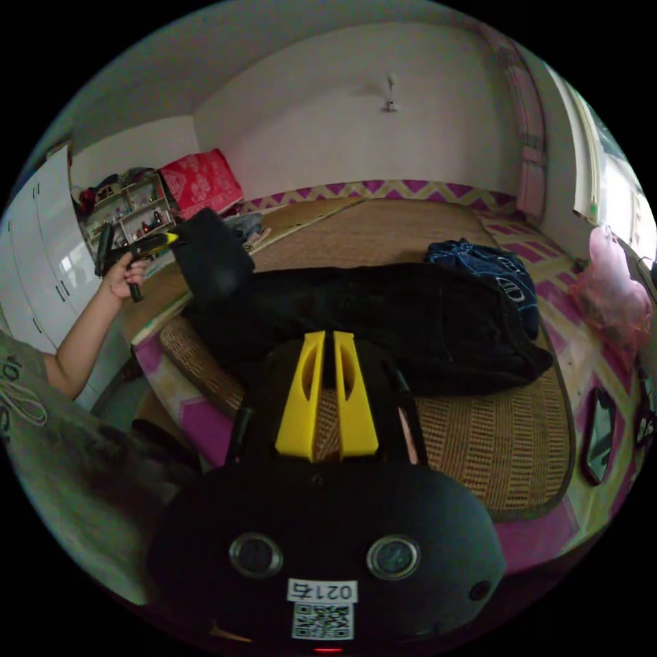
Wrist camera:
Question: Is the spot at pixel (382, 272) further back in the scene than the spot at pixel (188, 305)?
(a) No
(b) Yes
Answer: a

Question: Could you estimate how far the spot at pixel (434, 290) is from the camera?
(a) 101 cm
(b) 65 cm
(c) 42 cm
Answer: c

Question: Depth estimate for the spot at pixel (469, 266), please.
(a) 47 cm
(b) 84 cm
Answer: a

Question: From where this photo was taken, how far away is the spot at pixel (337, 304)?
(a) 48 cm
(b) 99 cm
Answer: a

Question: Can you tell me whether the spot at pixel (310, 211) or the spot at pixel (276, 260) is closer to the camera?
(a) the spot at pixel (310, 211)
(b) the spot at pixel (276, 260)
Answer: b

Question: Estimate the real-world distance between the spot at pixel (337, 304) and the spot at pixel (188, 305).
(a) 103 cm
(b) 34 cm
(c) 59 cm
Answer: c

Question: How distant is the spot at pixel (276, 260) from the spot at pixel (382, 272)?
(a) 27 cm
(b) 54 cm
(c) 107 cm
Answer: b

